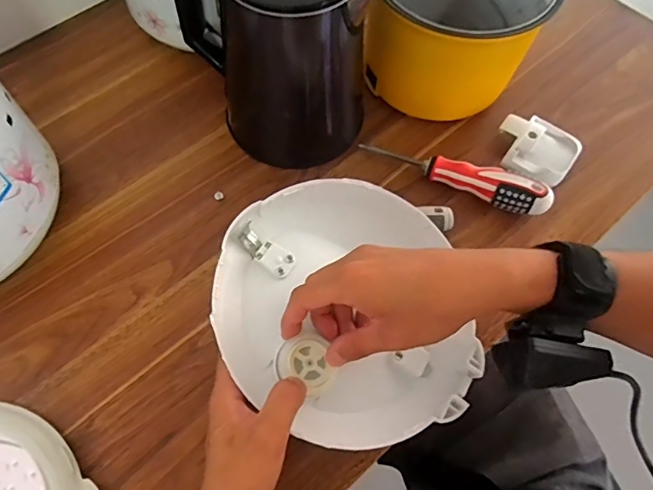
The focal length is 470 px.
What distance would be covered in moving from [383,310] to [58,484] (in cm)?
26.4

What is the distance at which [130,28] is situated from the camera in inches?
21.64

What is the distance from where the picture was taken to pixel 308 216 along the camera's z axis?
0.399 metres

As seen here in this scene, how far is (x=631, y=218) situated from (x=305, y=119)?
1.254 m

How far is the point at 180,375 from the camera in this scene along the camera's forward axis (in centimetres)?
38.5

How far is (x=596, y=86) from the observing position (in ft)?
1.819

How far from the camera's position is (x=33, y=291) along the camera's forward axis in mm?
411

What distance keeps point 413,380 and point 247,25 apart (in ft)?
1.034

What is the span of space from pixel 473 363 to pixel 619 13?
51.4 cm

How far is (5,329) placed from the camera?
1.290 ft

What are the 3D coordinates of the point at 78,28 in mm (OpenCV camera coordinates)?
(-304, -265, 551)

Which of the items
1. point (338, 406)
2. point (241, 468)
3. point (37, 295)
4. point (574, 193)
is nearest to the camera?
point (241, 468)

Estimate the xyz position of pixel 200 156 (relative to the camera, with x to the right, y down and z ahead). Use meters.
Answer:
(-0.132, -0.093, 0.480)

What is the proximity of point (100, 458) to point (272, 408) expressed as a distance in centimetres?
17.3

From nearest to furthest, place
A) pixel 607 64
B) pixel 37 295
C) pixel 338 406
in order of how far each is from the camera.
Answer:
pixel 338 406 → pixel 37 295 → pixel 607 64

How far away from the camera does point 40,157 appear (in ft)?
1.279

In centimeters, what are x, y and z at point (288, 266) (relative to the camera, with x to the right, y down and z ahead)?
(-3.1, 1.7, 37.7)

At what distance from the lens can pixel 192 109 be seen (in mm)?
513

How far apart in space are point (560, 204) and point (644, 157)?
0.109 meters

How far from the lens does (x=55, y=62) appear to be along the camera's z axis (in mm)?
533

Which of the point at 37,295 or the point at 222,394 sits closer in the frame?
the point at 222,394

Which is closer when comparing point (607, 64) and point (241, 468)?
point (241, 468)

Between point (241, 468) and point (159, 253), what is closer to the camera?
point (241, 468)
